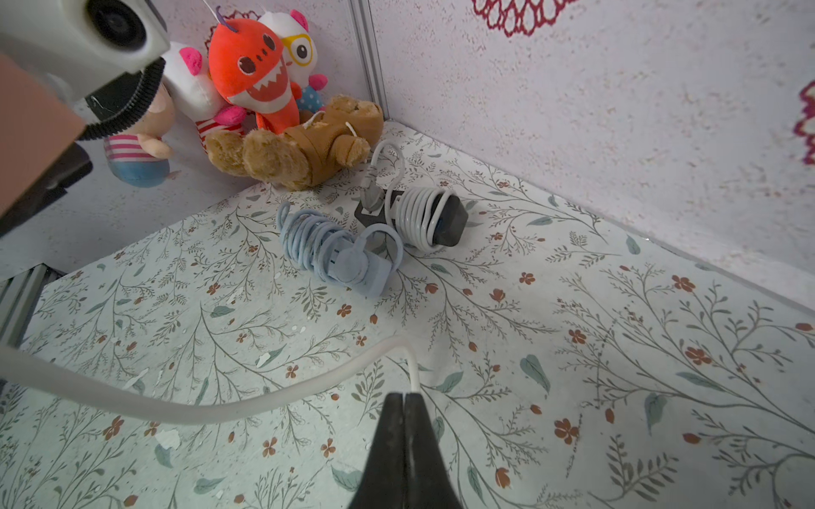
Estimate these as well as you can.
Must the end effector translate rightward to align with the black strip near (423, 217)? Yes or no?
Yes.

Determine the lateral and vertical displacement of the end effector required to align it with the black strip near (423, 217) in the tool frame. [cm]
Right 2.0 cm, then down 3.0 cm.

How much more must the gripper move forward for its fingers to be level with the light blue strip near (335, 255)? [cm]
23.9 cm.

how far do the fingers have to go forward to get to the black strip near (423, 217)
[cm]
25.1 cm.

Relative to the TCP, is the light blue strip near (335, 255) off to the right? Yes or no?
No.

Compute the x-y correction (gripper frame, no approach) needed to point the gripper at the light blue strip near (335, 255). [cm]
Left 8.4 cm, then down 7.1 cm.

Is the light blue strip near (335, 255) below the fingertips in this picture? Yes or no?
No.

